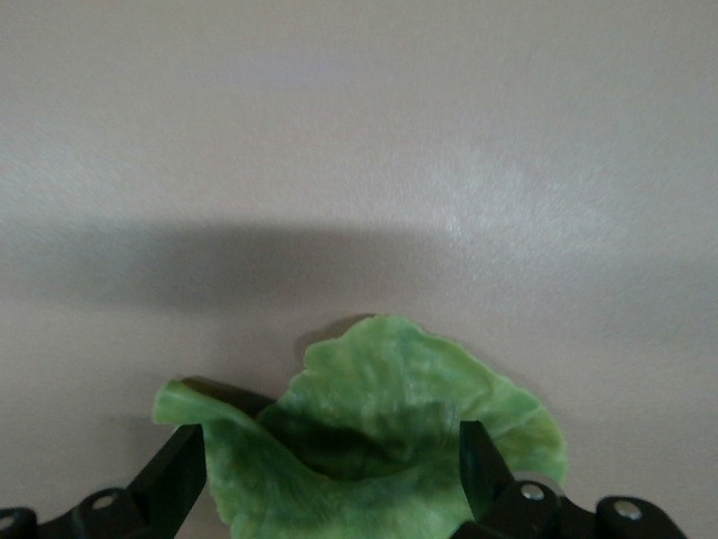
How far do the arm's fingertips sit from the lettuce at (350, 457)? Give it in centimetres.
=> 1.2 centimetres
